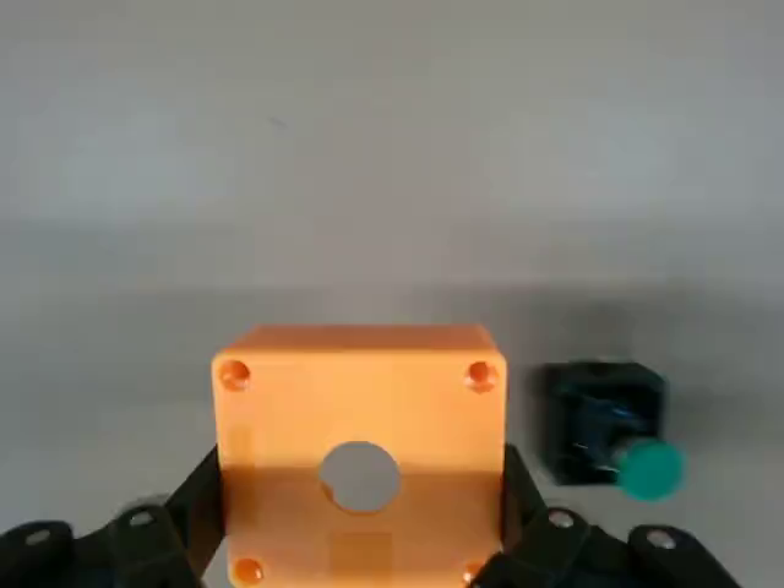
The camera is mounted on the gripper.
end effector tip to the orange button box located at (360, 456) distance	197 mm
